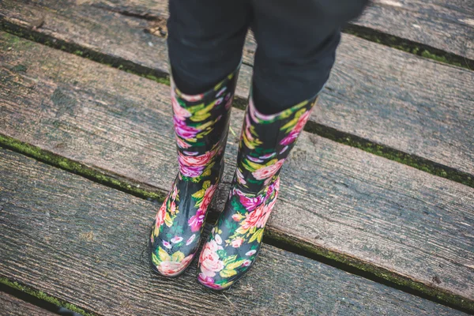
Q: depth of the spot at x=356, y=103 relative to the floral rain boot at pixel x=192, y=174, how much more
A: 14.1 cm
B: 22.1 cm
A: B: 22.1 cm
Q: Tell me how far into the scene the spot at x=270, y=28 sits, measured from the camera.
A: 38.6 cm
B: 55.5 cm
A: B: 55.5 cm
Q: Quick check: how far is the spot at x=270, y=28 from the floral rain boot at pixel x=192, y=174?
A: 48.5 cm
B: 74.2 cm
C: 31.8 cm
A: C: 31.8 cm
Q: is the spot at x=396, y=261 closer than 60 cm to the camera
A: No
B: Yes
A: A: No
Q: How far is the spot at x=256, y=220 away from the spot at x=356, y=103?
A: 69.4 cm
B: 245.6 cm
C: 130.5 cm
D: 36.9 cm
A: D: 36.9 cm
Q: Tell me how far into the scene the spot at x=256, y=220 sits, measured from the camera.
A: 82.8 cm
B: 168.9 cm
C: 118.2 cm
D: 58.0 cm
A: A: 82.8 cm
